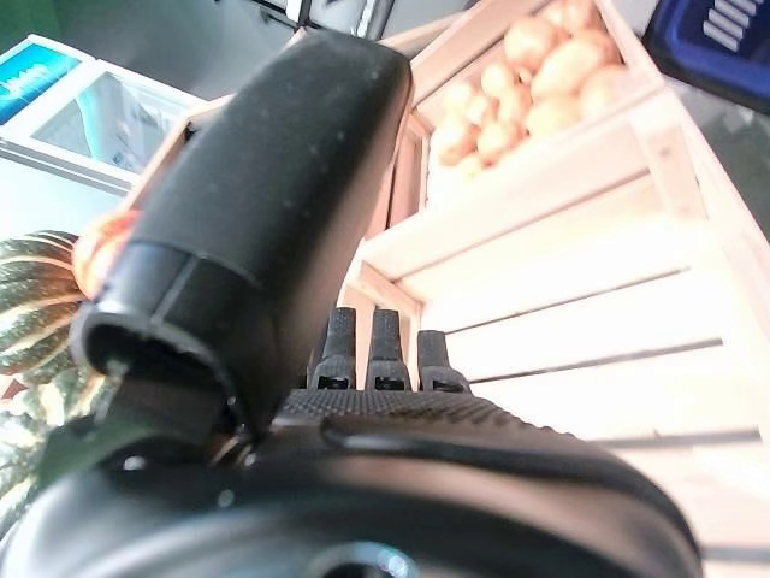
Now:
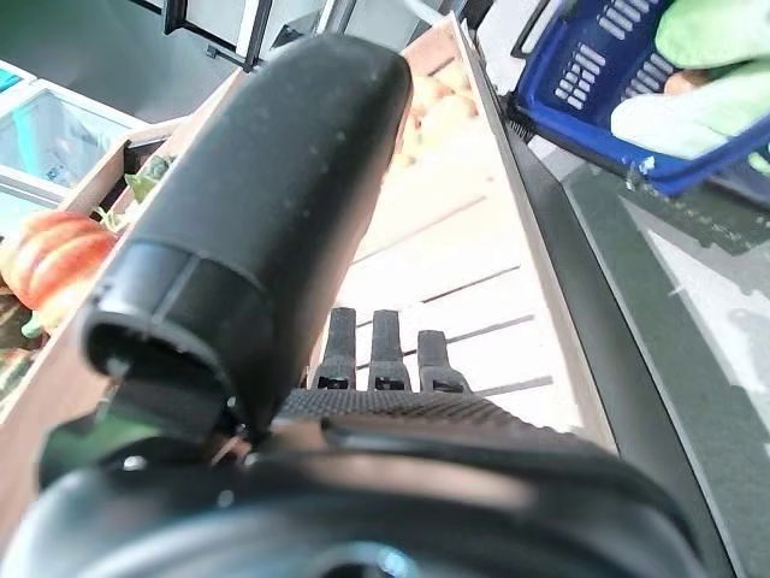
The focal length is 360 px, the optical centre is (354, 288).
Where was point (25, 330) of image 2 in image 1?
hidden
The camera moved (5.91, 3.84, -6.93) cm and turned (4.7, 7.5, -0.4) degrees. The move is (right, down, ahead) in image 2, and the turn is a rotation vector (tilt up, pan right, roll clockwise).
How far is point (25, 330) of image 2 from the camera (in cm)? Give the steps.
Same point in image 1: hidden, so can't triangulate
Depth ≈ 48.7 cm
